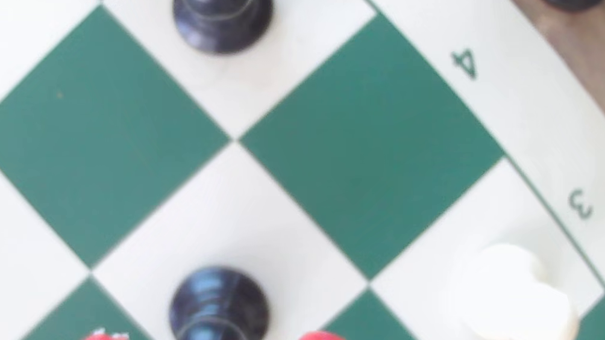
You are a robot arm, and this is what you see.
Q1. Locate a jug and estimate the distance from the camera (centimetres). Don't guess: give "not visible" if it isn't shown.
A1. not visible

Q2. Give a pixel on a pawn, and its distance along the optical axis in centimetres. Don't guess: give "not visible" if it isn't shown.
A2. 217,325, 12cm

